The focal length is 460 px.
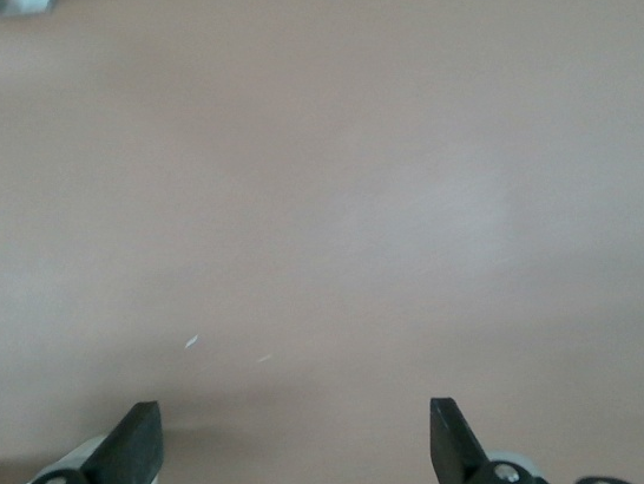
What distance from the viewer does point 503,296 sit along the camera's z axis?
422 mm

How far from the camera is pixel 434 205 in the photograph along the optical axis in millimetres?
425

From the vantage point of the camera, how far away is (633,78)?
447 mm

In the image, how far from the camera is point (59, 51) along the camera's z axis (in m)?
0.414

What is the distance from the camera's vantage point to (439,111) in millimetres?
432

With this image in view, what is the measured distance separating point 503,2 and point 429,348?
1.130 feet

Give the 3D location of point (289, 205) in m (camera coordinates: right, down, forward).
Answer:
(-0.029, -0.033, 0.417)

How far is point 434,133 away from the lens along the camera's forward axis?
0.430 m

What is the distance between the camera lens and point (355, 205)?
0.421m

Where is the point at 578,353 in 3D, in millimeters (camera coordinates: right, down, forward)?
(240, 104, 421)

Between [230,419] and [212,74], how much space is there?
31.2 centimetres

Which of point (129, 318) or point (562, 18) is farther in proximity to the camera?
point (562, 18)

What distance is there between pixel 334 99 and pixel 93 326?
0.297 m

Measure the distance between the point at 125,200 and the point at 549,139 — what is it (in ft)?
1.316

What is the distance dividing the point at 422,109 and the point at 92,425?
0.410 metres

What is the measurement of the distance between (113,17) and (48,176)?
0.159 m

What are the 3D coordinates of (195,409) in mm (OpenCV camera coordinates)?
(-110, 146, 398)

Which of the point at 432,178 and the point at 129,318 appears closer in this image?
the point at 129,318

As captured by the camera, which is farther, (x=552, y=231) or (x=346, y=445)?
(x=552, y=231)

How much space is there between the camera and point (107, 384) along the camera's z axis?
1.296ft

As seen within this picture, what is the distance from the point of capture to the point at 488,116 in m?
0.435
